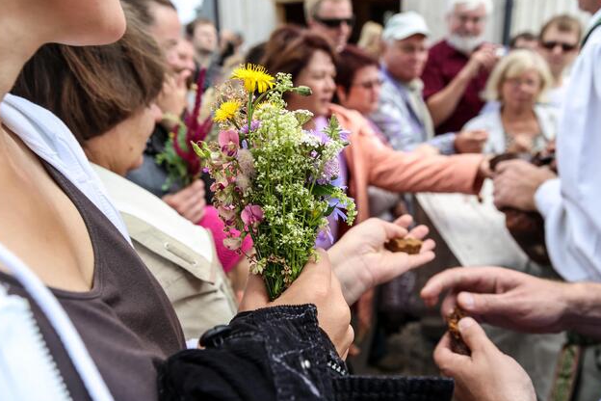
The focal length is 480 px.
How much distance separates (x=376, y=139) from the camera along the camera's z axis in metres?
3.08

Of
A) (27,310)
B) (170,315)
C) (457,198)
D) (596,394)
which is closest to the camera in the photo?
(27,310)

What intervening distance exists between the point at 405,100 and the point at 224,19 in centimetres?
799

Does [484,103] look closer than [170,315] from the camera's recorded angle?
No

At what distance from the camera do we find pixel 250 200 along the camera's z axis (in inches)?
37.1

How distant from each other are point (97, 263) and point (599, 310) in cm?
166

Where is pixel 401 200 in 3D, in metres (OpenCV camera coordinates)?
(0.77, 0.00, 3.61)

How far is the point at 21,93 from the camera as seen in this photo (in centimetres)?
134

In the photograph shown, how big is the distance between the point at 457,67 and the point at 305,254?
16.0 feet

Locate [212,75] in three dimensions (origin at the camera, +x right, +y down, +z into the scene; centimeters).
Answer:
(-85, -120, 464)

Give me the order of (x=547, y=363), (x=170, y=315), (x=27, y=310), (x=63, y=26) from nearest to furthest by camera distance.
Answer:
(x=27, y=310) → (x=63, y=26) → (x=170, y=315) → (x=547, y=363)

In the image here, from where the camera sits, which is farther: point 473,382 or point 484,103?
point 484,103

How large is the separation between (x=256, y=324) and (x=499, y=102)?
3857 mm

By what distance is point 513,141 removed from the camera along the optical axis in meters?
3.61

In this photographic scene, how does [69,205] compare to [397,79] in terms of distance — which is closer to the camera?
[69,205]

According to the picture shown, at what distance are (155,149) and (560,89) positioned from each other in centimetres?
415

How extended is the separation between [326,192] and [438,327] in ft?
10.8

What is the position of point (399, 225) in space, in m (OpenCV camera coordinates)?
(0.40, 0.10, 1.90)

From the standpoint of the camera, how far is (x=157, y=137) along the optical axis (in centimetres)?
227

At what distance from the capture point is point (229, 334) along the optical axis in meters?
0.76

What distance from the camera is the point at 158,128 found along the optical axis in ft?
7.57

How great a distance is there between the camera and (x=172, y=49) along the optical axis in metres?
2.56

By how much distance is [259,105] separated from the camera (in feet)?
3.07
